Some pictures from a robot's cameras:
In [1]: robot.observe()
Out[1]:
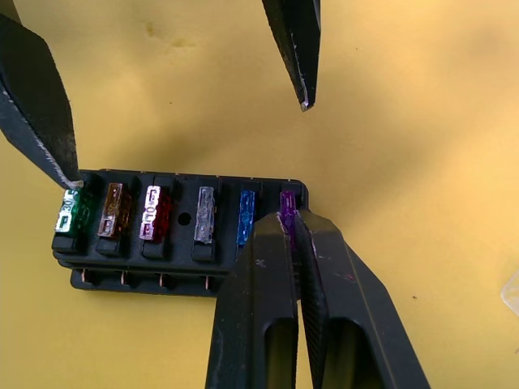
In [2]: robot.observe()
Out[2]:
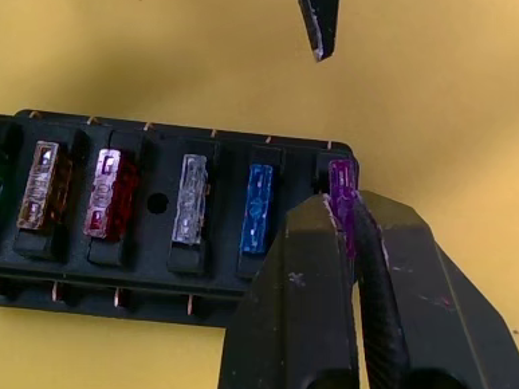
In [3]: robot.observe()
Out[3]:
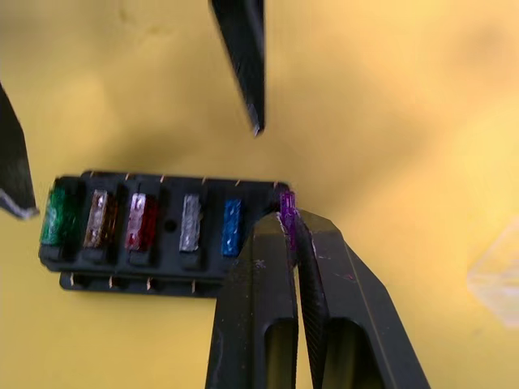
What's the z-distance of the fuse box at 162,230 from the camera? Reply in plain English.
Estimated at 0.129m.
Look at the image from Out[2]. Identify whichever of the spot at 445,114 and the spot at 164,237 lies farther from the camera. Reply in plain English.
It's the spot at 445,114.
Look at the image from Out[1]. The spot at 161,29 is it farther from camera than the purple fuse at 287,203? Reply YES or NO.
YES
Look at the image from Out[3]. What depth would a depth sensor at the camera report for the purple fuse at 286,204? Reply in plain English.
Around 0.109m.
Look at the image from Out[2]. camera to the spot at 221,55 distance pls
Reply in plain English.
It's roughly 0.159m from the lens.
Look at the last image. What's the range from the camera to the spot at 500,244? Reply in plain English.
I'd say 0.150m.
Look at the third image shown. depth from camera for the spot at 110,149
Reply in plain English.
It's roughly 0.153m from the lens.
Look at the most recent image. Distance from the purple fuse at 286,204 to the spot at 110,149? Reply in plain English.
About 0.095m.
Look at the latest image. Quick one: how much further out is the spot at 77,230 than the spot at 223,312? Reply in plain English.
0.066m, approximately.
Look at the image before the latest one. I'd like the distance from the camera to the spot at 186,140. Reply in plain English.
Somewhere near 0.135m.
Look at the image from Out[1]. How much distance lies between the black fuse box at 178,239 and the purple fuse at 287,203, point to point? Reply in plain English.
They're about 0.045m apart.
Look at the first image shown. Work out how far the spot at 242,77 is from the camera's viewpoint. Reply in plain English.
Roughly 0.171m.
